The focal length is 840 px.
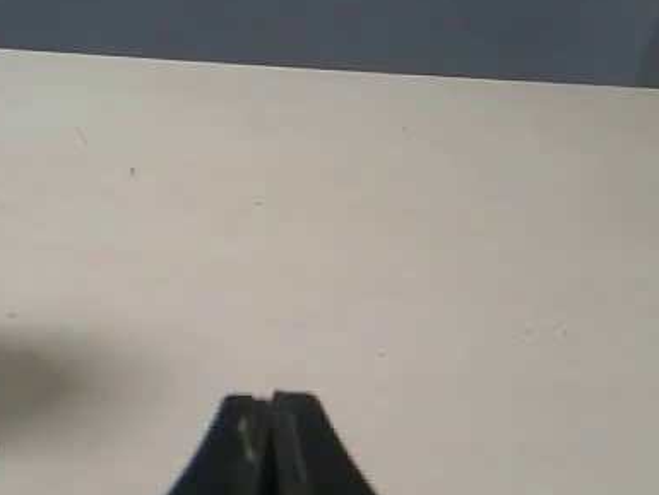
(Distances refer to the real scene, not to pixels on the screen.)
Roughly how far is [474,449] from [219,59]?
0.66m

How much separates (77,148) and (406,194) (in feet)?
0.71

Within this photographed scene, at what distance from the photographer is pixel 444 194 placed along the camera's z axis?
1.789ft

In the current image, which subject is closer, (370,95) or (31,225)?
(31,225)

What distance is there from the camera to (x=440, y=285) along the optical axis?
466 millimetres

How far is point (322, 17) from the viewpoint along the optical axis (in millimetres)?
921

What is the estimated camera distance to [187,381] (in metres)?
0.38

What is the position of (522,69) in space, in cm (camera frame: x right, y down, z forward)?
(22.2, -20.6, 98.8)

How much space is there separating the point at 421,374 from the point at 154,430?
12.9cm

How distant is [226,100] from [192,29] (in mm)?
323

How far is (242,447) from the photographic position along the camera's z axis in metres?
0.10

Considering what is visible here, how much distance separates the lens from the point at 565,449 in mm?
378

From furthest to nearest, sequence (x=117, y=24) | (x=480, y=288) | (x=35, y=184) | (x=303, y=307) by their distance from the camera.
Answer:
(x=117, y=24), (x=35, y=184), (x=480, y=288), (x=303, y=307)

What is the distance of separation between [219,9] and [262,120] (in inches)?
13.67

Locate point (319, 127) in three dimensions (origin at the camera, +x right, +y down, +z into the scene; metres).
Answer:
(-0.007, -0.086, 0.602)

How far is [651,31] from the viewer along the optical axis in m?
0.98

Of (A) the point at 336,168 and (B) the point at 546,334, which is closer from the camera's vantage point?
(B) the point at 546,334

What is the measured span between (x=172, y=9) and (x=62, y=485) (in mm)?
666

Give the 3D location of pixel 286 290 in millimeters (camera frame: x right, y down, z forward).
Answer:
(-23, 23, 447)

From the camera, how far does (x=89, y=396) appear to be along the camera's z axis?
0.37 meters

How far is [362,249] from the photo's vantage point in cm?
48.5

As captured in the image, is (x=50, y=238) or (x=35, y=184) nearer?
(x=50, y=238)

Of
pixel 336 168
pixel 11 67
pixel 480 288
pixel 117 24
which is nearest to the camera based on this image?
pixel 480 288
